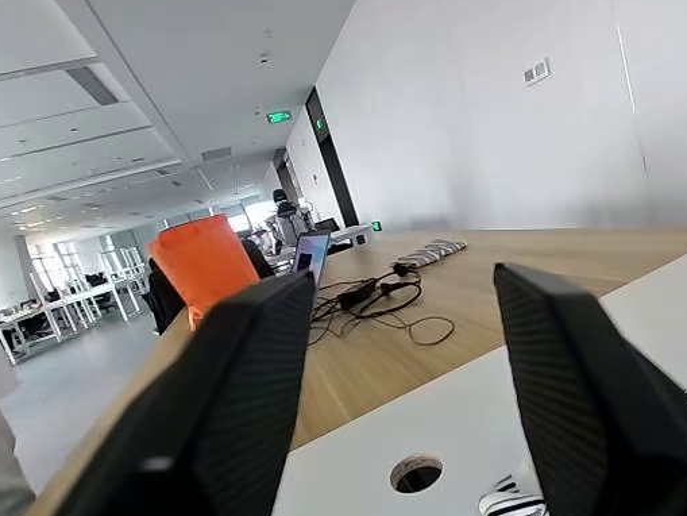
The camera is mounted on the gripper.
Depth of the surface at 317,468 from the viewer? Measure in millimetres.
It's about 419 mm away.
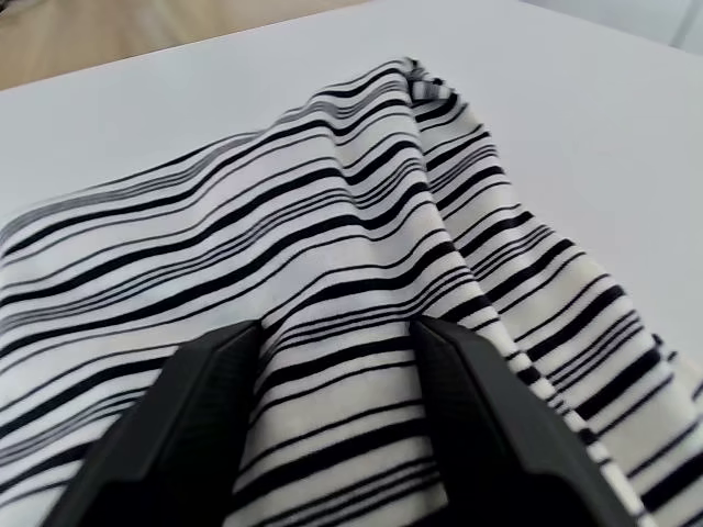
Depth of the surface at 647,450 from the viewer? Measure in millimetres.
It's about 75 mm away.
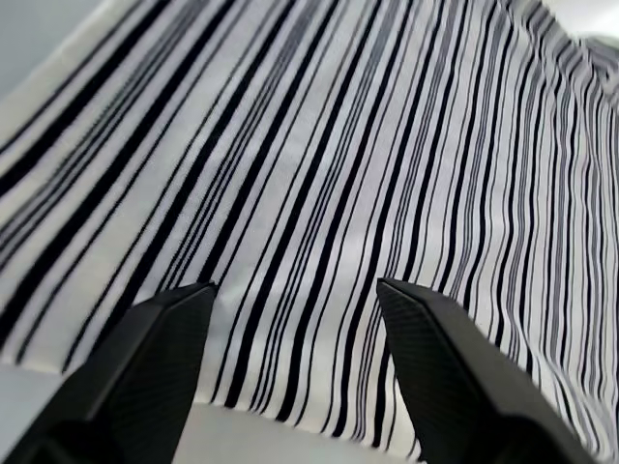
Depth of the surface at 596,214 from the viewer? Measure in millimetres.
It's about 232 mm away.
